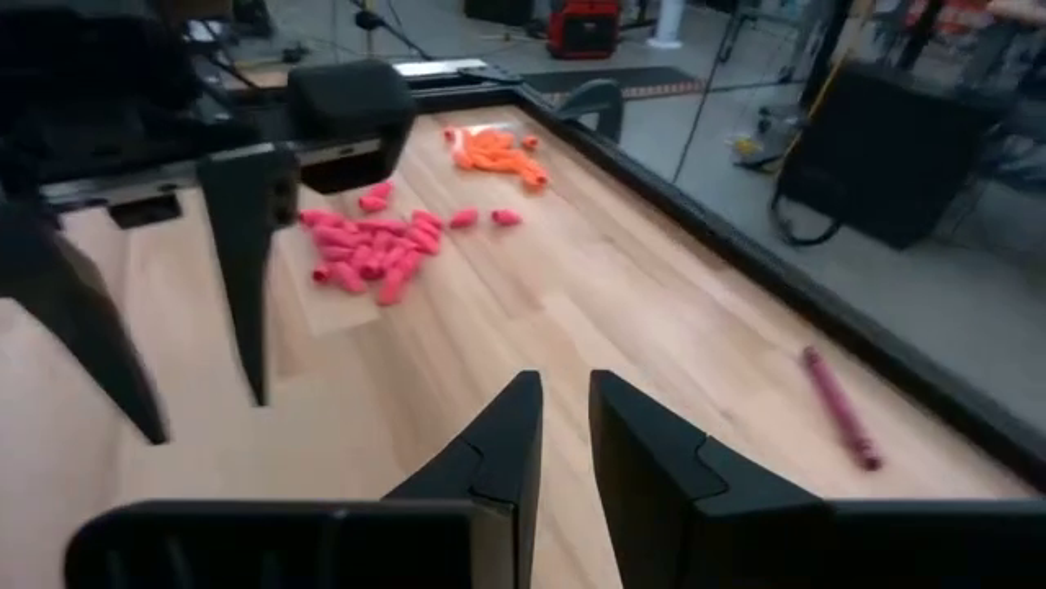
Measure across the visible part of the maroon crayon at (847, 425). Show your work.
Real size: about 7.9 cm
Endpoints: (804, 348), (872, 470)
Apparent size = sqrt((872 - 804)^2 + (470 - 348)^2) = 140 px
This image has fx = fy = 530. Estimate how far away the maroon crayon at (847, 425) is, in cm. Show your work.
Depth = focal length * real size / apparent size = 530 * 7.9 / 140 = 29.9 cm
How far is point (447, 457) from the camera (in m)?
0.067
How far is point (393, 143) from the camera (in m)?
0.202
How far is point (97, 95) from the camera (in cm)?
15.2
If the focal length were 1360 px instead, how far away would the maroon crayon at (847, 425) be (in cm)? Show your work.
Depth = focal length * real size / apparent size = 1360 * 7.9 / 140 = 76.7 cm
